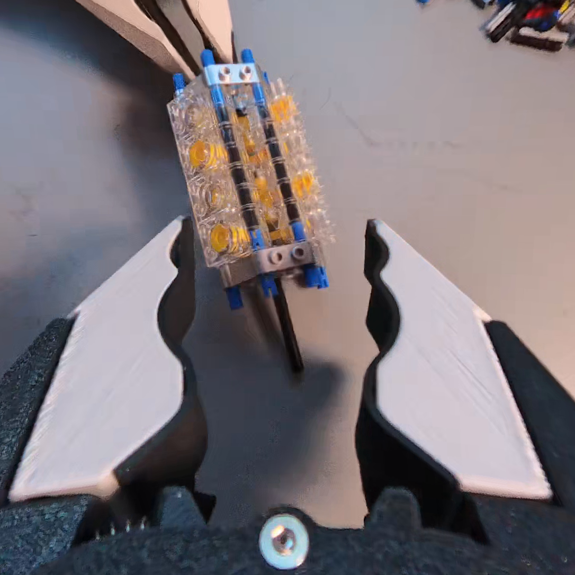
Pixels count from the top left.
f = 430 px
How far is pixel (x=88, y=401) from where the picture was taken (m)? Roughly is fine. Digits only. 0.07
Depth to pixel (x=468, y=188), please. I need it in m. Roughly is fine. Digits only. 0.19
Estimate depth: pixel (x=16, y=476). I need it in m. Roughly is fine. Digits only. 0.06
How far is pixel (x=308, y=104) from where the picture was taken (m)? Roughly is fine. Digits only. 0.20
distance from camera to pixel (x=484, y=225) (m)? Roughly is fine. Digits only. 0.18
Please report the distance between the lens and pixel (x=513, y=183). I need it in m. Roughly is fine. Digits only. 0.19
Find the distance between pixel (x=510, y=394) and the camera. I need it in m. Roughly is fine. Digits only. 0.08
